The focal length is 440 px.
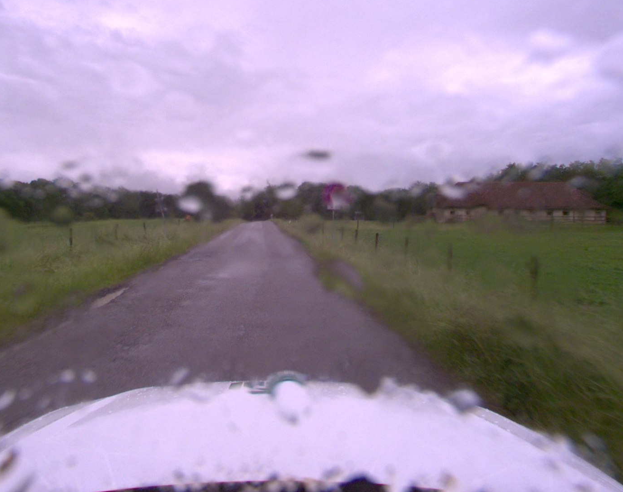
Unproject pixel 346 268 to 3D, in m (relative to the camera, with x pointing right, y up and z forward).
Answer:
(0.85, -0.57, 12.26)

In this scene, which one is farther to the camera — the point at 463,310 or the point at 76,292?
the point at 76,292

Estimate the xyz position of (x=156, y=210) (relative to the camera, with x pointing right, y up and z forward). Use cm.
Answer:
(-769, 172, 2054)

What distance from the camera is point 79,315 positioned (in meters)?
6.70

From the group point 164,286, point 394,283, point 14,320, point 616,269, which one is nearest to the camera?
point 14,320

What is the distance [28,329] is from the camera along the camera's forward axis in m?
5.72

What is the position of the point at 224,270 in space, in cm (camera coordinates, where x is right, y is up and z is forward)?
(-246, -66, 1184)

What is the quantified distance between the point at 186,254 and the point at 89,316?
10.2 meters

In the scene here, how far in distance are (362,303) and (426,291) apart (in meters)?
1.36

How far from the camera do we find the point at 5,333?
5.46 m

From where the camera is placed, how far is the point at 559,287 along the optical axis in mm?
11854

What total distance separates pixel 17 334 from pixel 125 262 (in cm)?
644

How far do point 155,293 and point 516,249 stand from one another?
21.2 meters

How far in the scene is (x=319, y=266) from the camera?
13.9 meters

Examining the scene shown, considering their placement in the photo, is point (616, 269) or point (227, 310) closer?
point (227, 310)

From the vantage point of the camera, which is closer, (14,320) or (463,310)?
(463,310)

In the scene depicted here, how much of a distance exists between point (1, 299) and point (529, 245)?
27.5m

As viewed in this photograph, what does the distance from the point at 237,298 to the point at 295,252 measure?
992 centimetres

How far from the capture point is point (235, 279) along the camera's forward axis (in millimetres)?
10284

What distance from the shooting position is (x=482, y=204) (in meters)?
81.2

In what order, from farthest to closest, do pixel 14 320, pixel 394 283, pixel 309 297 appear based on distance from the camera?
pixel 309 297, pixel 394 283, pixel 14 320

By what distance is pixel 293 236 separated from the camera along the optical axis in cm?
2945

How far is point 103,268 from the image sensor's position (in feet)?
31.9
